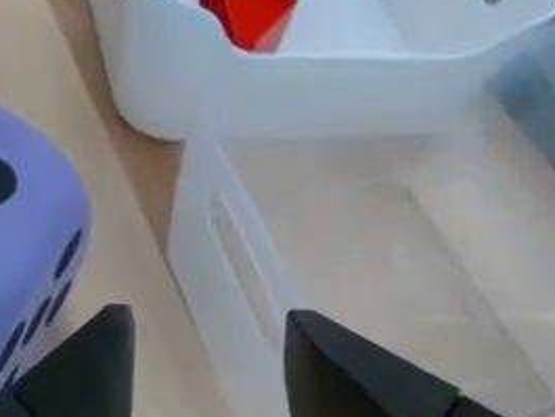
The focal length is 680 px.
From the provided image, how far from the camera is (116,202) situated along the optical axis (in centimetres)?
27.9

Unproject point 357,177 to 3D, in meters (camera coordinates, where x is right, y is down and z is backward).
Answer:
(0.035, -0.015, -0.335)

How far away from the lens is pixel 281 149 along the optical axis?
0.325m

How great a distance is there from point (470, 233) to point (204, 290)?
0.150m

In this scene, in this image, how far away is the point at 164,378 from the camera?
0.242 metres

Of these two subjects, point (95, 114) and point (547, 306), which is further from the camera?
point (547, 306)

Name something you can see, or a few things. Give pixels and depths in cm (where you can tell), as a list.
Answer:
- clear bin (461, 292)
- red wedge (246, 1): 32.6 cm
- white bin (317, 70): 28.8 cm

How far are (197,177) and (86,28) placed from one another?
0.148 metres

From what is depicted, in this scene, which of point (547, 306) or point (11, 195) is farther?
point (547, 306)

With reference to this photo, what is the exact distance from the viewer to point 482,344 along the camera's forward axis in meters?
0.302

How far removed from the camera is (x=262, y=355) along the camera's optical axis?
0.682ft

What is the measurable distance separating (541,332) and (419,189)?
0.081 m

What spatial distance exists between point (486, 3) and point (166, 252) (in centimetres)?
21.8

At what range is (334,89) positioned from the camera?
30.2cm

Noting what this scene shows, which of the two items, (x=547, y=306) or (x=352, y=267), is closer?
(x=352, y=267)

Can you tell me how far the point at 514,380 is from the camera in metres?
0.297

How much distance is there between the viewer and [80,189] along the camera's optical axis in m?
0.184

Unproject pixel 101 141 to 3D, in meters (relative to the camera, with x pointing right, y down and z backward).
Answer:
(-0.079, -0.030, -0.296)
